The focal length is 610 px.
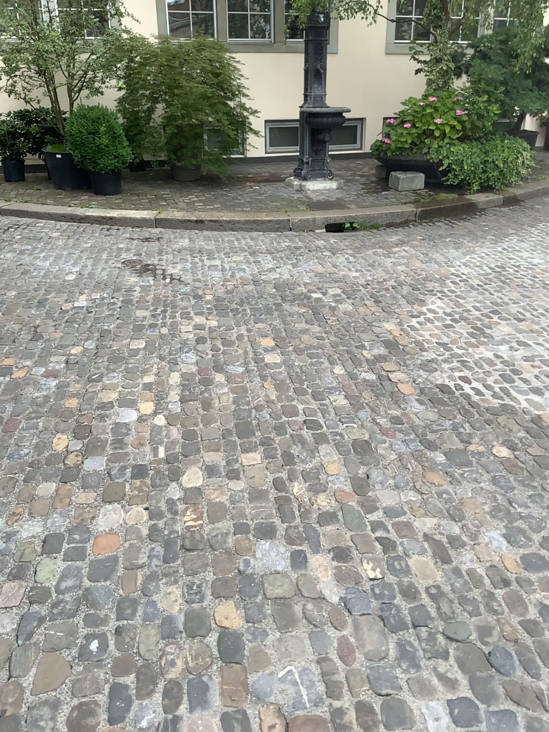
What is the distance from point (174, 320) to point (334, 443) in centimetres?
177

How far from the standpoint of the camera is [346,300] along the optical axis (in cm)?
463

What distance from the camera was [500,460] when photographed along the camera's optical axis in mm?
2678

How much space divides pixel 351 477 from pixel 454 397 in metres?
0.93

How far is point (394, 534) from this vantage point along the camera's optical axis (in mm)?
2252

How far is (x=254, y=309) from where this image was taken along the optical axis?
4426mm

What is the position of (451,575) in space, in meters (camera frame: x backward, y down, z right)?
(-2.07, 0.74, 0.61)

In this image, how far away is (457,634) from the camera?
1.85 metres

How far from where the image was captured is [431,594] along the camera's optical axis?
199 cm

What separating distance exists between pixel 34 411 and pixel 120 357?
0.71 metres

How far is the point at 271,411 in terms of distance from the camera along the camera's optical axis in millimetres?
3092

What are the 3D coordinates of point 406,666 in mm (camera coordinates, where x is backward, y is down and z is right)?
(-1747, 885, 381)

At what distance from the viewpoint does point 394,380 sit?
3398mm

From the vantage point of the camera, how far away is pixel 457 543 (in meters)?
2.21

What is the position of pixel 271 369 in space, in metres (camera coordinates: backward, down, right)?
(-3.53, 0.06, -0.01)

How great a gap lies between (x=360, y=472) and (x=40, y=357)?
2.05 m
